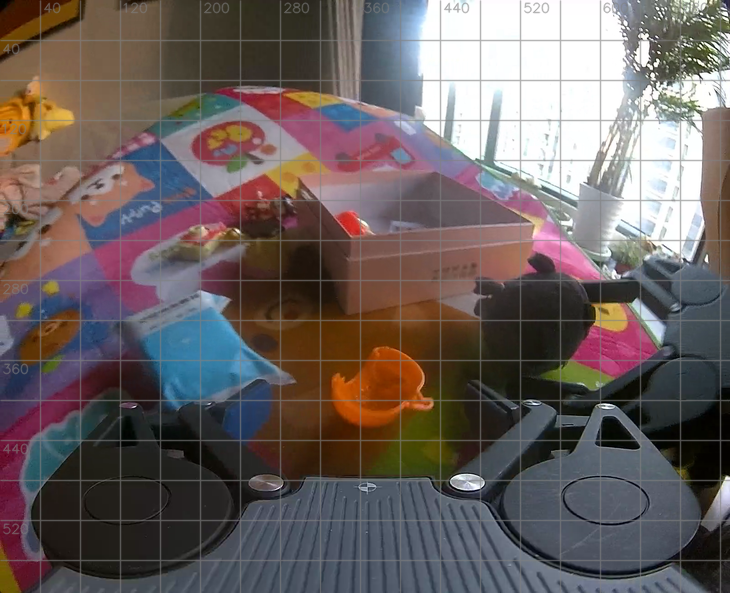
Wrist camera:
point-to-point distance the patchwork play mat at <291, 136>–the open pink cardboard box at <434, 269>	43 centimeters
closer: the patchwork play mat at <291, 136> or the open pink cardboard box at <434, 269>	the open pink cardboard box
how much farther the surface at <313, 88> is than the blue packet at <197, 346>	86 centimeters
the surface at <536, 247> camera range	41 centimeters
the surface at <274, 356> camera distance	23 centimeters
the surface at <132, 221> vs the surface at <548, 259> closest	the surface at <548, 259>
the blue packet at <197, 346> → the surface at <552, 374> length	25 centimeters
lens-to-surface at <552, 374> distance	23 centimeters
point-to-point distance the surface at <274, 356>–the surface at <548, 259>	21 centimeters
